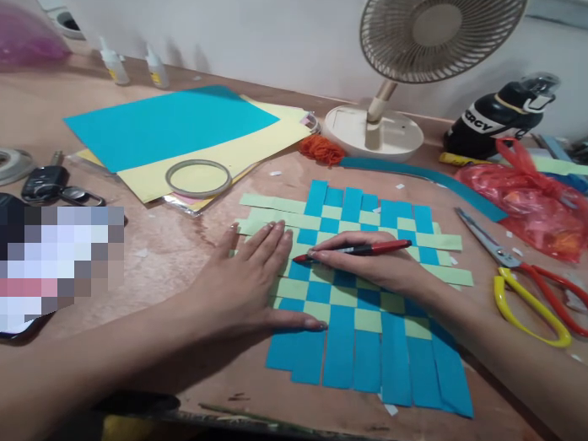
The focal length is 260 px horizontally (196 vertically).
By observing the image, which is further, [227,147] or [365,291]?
[227,147]

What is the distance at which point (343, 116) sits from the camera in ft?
1.52

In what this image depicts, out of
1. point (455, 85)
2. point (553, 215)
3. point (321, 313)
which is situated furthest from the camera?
point (455, 85)

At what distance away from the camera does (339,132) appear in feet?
1.43

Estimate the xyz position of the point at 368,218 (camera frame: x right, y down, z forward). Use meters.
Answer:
(0.109, -0.005, 0.386)

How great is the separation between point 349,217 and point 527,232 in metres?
0.28

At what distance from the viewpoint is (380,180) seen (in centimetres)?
43.2

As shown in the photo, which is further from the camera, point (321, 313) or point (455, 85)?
point (455, 85)

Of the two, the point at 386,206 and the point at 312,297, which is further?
the point at 386,206

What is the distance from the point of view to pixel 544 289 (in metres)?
0.35

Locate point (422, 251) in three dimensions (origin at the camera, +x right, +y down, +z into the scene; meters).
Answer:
(0.176, 0.055, 0.368)

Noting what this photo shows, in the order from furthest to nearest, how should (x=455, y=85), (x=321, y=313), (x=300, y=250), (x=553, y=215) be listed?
1. (x=455, y=85)
2. (x=553, y=215)
3. (x=300, y=250)
4. (x=321, y=313)

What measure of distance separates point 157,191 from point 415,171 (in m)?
0.41

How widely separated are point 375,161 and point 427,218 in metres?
0.15

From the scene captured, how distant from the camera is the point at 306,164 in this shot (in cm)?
43.5

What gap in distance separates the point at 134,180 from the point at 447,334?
17.67 inches

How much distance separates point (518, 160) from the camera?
395 millimetres

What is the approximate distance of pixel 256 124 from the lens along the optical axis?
466 mm

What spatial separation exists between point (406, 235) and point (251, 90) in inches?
19.40

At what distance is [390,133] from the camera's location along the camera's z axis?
1.470 ft

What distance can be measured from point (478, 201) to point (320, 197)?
0.859 ft

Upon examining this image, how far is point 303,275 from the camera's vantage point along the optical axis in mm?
331

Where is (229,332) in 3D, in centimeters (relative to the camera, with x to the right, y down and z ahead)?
(-5.5, 12.5, 25.5)
